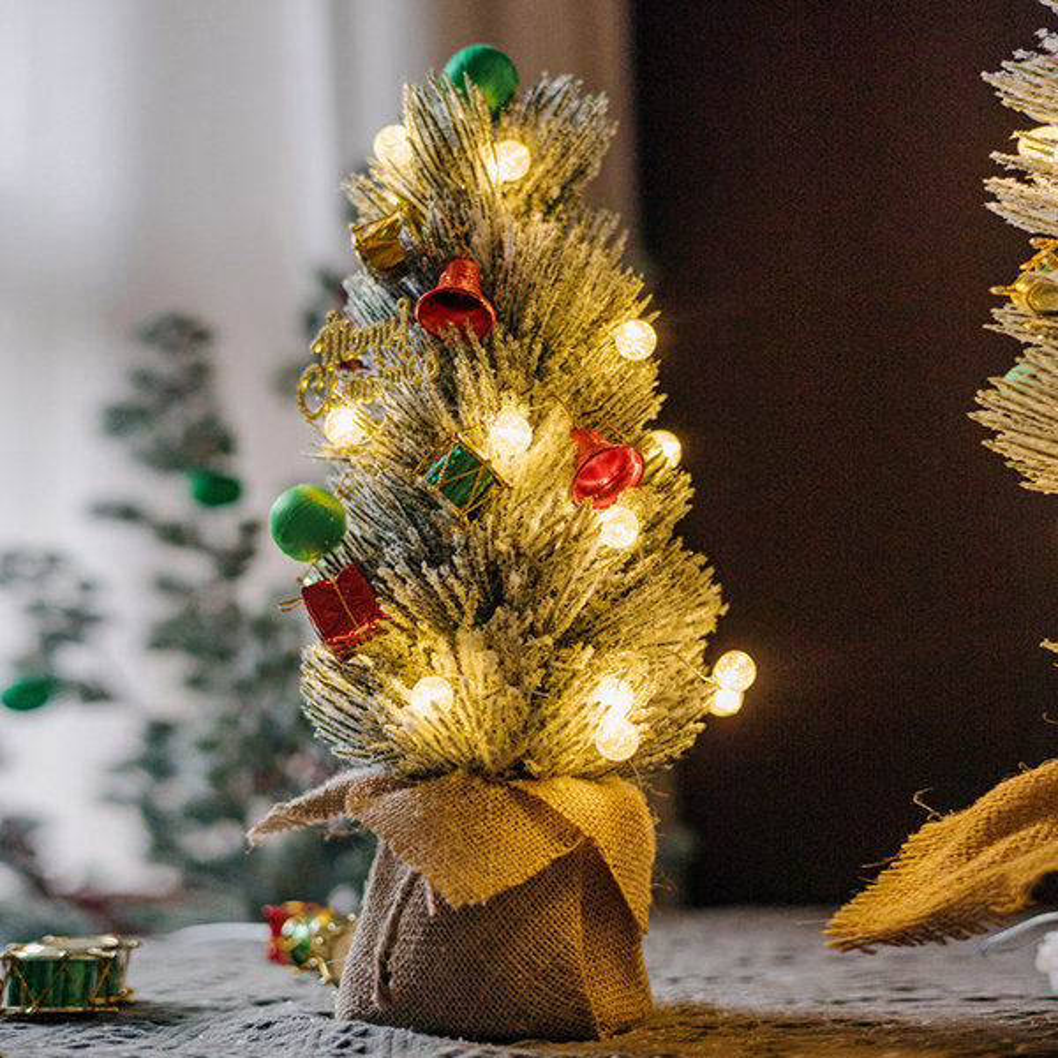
The estimated depth of the green ball ornament at <307, 522> from the camera is 660 mm.
The estimated depth of the red bell ornament at <457, 304> from the camera is 689 mm.
The spot at pixel <644, 394> is at a depth of 719 mm.
The real-world distance between the red bell ornament at <457, 304> and the green ball ornament at <307, 522> is approximately 104 mm.
